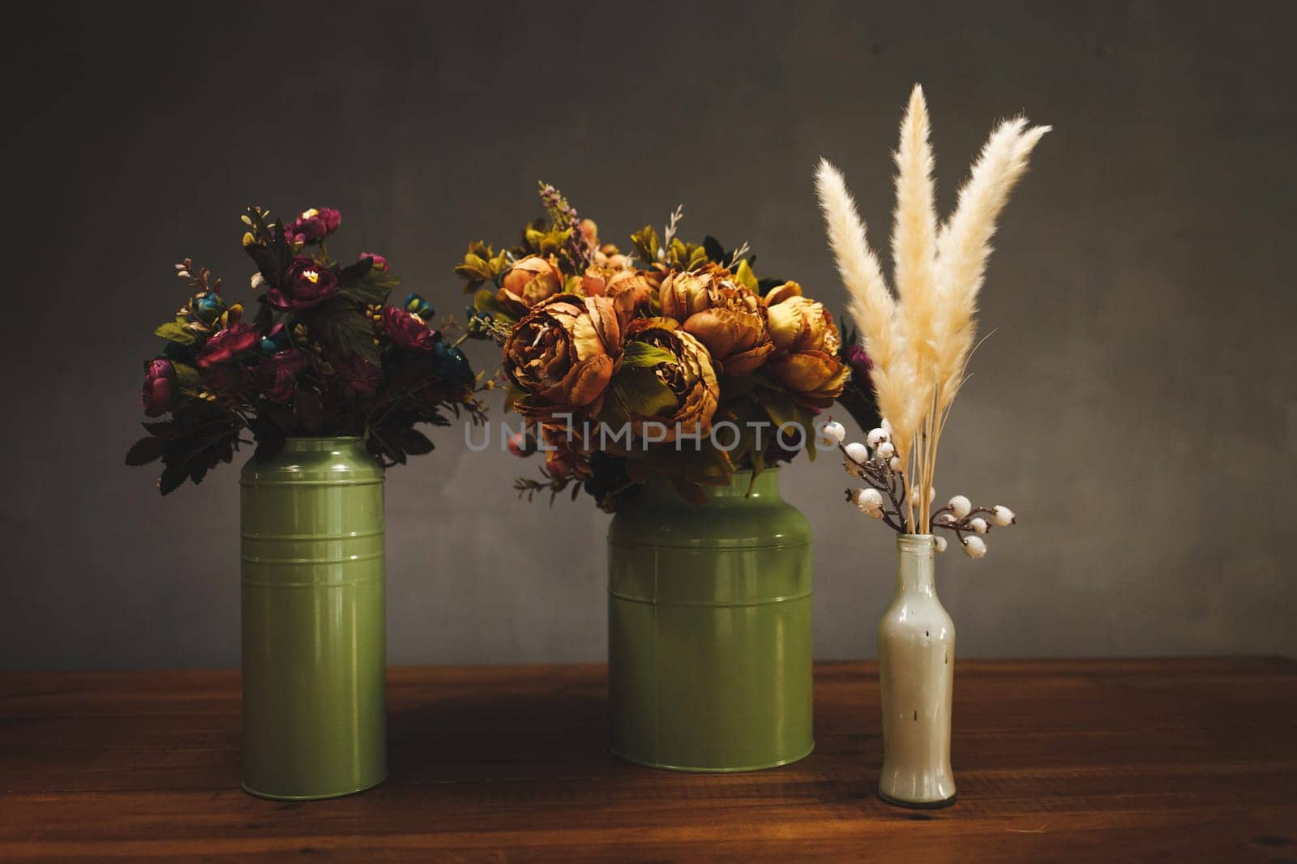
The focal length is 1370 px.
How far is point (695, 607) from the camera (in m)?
1.065
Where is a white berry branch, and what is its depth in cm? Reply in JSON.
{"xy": [892, 485], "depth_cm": 101.6}
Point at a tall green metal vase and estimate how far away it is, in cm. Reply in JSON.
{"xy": [313, 622], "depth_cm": 101.0}
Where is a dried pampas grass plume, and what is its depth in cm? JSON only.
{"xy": [925, 280], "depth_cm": 97.7}
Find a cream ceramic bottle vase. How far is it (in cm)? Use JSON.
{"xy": [918, 682], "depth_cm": 97.8}
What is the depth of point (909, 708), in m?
0.982
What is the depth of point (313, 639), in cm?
101.0
